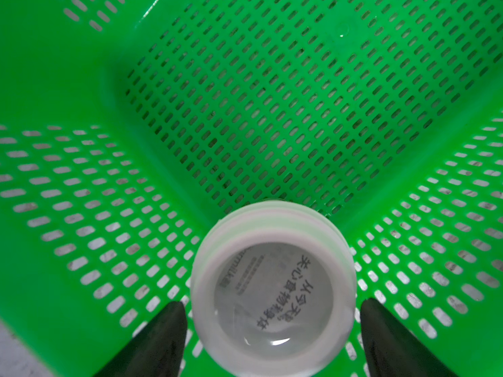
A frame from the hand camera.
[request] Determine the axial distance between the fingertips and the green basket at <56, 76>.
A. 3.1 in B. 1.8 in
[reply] A. 3.1 in
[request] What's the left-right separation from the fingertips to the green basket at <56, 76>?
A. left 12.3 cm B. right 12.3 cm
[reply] A. left 12.3 cm
